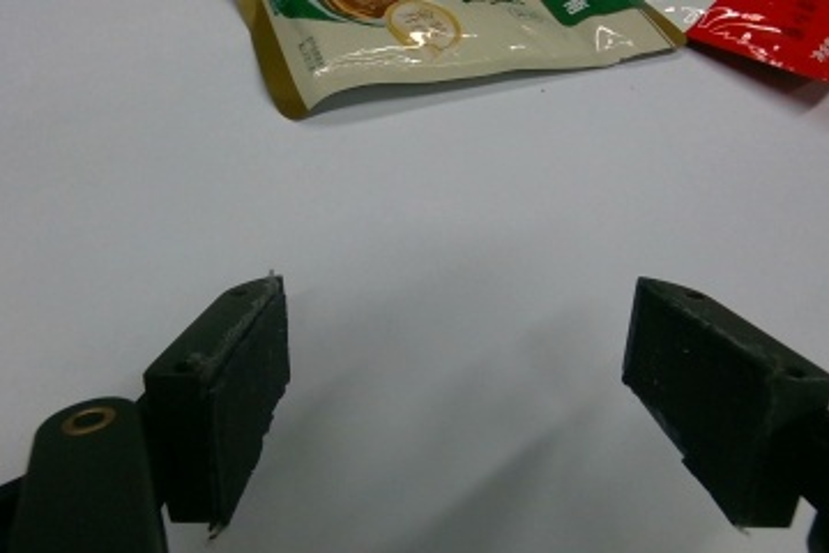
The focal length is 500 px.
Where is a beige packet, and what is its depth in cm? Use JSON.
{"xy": [335, 44], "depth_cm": 17.6}
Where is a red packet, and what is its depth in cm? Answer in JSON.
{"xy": [809, 38], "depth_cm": 20.8}
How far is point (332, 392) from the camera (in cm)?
11.9
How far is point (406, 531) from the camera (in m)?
0.10
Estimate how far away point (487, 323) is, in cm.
13.4
